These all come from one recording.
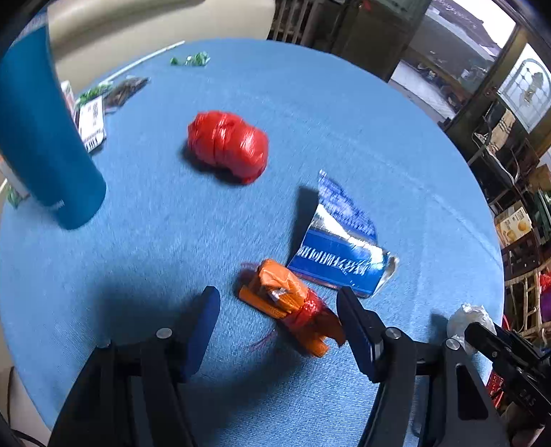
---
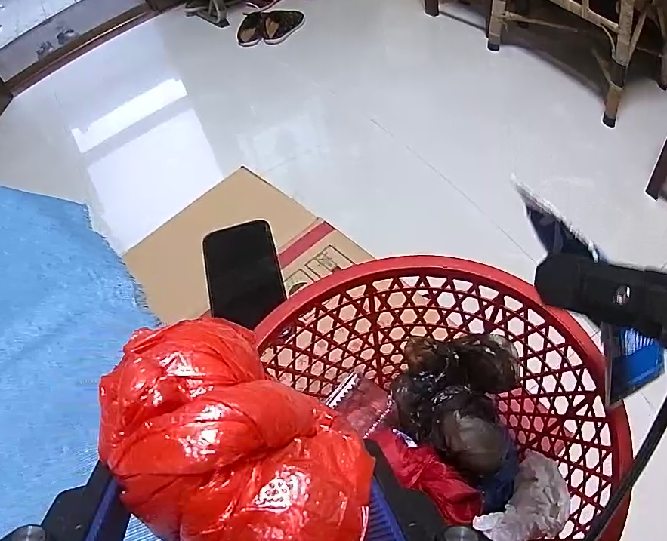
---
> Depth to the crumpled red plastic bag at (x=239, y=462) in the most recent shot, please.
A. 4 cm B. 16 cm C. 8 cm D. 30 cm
C.
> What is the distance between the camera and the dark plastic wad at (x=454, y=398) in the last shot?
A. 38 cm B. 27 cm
B.
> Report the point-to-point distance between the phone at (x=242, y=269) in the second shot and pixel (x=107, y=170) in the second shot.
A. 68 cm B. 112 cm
B.
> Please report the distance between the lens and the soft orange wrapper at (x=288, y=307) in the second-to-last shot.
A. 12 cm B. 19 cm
A.
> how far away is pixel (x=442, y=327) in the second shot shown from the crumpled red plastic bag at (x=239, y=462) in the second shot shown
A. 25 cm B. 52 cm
A.
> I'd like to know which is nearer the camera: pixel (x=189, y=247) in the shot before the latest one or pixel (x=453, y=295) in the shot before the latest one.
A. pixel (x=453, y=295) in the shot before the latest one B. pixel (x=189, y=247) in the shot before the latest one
B.
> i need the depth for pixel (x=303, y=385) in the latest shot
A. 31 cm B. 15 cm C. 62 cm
A.
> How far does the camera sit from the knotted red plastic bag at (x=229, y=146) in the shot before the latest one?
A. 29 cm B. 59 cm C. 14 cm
C.
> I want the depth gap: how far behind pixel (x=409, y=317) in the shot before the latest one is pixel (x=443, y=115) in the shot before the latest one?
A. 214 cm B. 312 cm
A.
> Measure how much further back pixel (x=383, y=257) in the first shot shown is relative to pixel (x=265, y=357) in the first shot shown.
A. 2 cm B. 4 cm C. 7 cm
A.
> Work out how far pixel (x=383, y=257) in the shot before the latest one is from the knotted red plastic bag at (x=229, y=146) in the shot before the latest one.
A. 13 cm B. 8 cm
A.
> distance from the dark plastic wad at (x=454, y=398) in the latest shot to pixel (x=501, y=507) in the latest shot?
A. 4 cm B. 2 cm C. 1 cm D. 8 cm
D.
